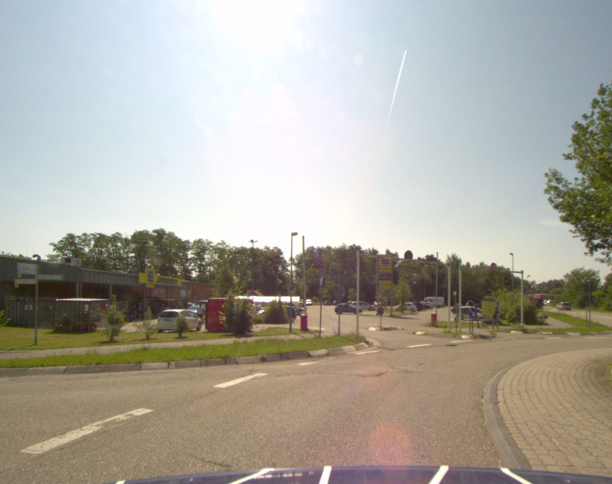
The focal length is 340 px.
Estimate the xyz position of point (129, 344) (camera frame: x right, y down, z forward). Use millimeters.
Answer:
(-7758, 4574, 15273)

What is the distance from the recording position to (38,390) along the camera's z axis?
6852 mm

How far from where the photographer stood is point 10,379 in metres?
7.66

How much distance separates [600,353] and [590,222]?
16.8ft

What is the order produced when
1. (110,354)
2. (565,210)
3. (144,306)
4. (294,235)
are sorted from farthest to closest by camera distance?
1. (144,306)
2. (294,235)
3. (110,354)
4. (565,210)

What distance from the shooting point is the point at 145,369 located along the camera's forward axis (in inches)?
333

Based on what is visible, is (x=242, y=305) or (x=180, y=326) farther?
(x=242, y=305)

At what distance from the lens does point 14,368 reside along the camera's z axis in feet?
27.0

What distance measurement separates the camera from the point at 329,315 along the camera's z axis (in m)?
45.6

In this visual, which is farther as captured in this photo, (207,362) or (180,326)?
(180,326)

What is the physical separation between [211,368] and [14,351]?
894 cm

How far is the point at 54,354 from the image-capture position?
12.5 meters

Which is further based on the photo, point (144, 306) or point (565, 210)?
point (144, 306)

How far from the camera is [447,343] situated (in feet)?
47.2

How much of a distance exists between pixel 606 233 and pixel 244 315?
52.6 ft

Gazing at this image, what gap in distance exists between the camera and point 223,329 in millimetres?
21987

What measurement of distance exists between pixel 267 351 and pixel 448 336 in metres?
10.6

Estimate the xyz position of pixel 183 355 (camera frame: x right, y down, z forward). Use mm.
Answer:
(-3661, 3442, 10270)

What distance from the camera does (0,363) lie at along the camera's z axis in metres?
9.43

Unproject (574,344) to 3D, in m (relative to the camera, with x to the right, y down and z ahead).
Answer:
(12.13, 4.60, 14.27)

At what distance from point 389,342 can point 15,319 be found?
1145 inches

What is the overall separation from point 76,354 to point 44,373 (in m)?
4.98

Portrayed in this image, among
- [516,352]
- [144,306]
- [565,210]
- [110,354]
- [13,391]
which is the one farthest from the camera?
[144,306]
